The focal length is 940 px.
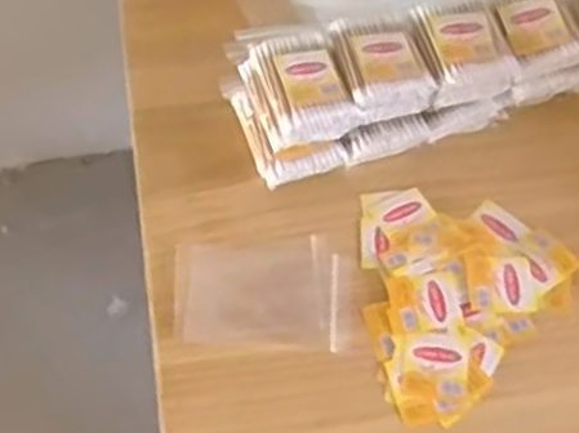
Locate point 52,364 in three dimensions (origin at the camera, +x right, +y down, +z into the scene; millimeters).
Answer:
(-279, 173, 1124)

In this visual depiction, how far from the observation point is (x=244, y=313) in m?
0.586

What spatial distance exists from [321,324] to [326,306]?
0.042 feet

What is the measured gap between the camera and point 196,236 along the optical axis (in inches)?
24.92

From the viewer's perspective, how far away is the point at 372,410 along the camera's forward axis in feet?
1.849

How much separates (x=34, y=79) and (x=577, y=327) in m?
1.391

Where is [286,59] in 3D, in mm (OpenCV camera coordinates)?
(-2, -105, 628)

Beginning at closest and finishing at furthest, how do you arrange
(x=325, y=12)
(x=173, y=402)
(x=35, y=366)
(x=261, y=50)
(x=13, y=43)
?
(x=173, y=402), (x=261, y=50), (x=325, y=12), (x=35, y=366), (x=13, y=43)

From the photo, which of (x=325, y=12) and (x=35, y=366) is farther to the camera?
(x=35, y=366)

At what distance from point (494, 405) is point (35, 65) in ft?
4.579

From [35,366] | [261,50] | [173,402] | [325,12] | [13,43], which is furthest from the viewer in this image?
[13,43]

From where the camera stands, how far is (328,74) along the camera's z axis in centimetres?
62.2

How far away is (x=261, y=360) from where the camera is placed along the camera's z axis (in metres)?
0.577

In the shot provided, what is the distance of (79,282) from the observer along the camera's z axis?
1165mm

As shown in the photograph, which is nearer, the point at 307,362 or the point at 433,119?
the point at 307,362

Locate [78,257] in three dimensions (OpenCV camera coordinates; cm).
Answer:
(-26.2, 5.0, 117.5)

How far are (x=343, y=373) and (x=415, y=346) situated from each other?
4.8 centimetres

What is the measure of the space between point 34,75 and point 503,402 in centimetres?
140.0

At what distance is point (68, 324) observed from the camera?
1.150 meters

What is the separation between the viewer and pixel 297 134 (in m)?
0.609

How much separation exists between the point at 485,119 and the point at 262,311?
8.37 inches

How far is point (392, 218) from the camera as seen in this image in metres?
0.631
